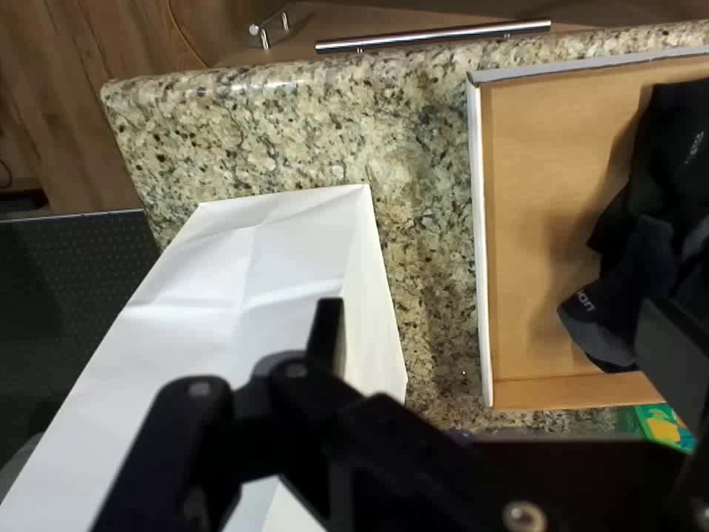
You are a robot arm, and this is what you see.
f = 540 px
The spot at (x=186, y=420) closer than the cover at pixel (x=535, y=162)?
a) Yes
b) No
a) Yes
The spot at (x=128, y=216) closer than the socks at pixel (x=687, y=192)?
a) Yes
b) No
b) No
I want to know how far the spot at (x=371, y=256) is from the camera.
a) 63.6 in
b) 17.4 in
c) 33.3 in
b) 17.4 in
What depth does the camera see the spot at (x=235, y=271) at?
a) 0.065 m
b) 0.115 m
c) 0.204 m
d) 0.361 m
d) 0.361 m
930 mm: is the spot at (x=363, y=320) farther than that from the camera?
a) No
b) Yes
a) No
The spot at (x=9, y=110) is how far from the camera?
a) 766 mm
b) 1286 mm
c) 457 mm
b) 1286 mm
